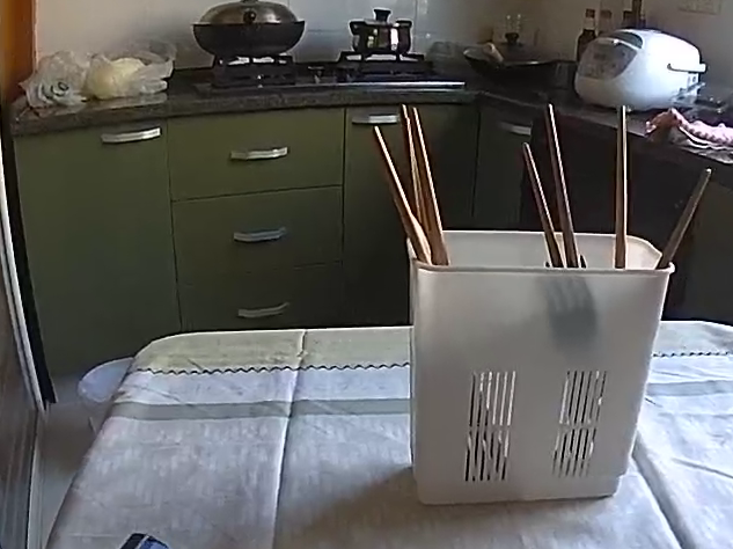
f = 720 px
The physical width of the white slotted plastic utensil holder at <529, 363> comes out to 5.4 inches.
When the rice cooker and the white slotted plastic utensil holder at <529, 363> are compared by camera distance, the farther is the rice cooker.
